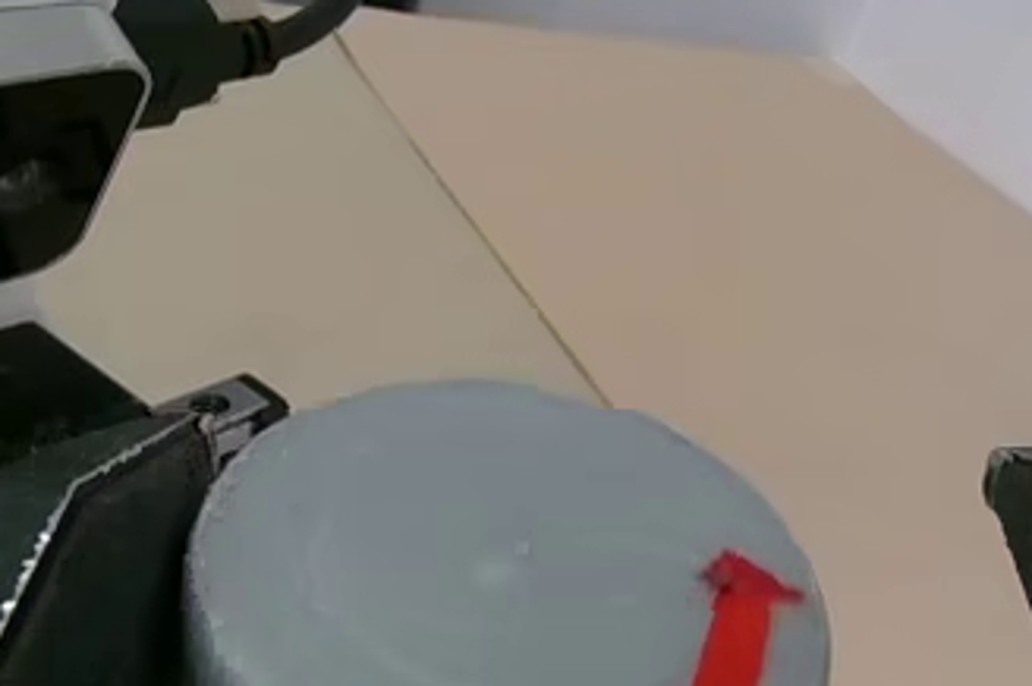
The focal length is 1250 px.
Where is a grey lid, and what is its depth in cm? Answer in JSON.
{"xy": [473, 608], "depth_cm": 7.8}
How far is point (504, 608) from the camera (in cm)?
7.8
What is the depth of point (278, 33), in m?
0.175
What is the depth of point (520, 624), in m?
0.078
